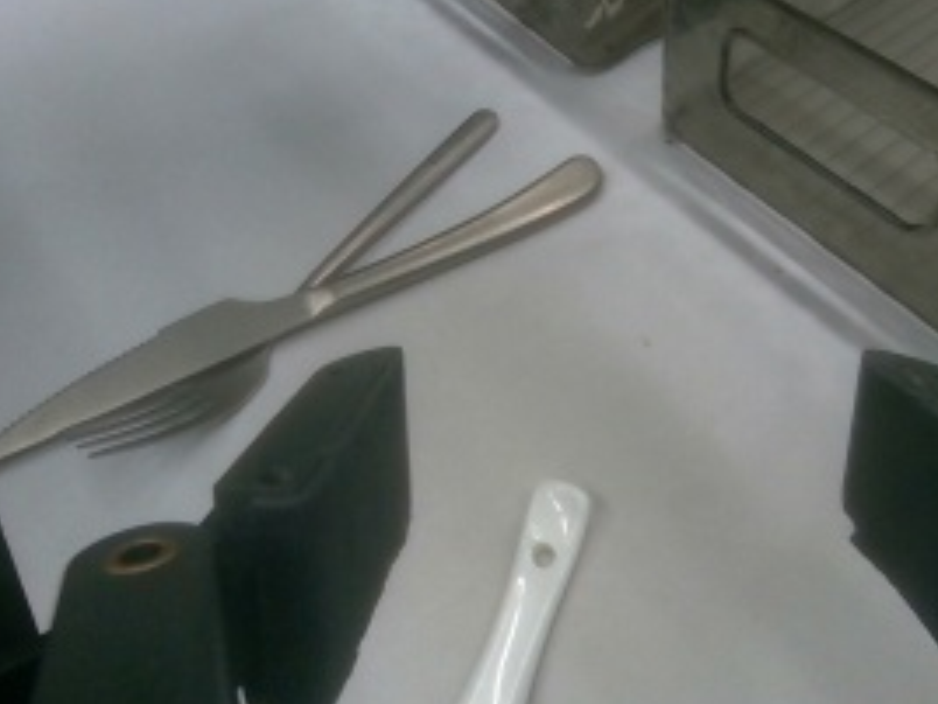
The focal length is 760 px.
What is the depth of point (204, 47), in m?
0.355
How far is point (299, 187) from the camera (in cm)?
29.9
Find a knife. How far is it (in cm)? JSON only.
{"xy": [236, 323], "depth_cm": 25.8}
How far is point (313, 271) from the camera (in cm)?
27.4
